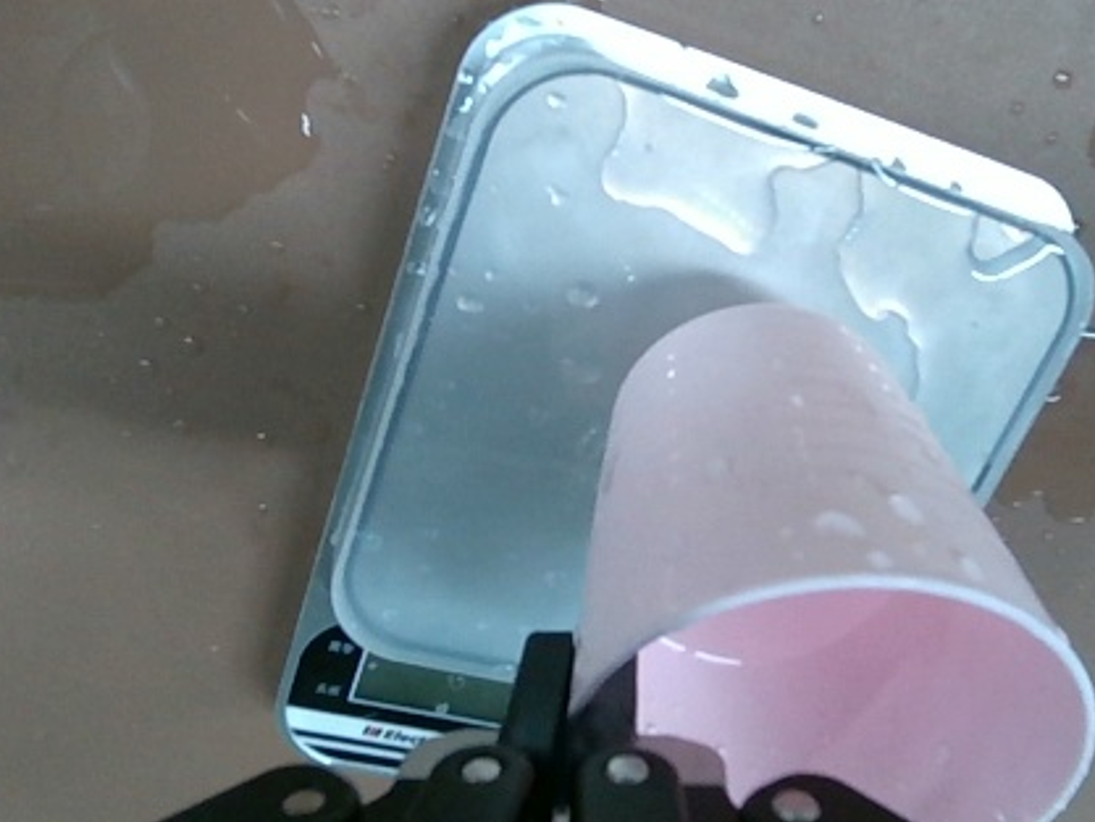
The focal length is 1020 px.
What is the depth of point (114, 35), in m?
0.21
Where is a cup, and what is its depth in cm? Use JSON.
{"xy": [744, 573], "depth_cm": 13.6}
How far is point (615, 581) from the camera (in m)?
0.15
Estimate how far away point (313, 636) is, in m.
0.25
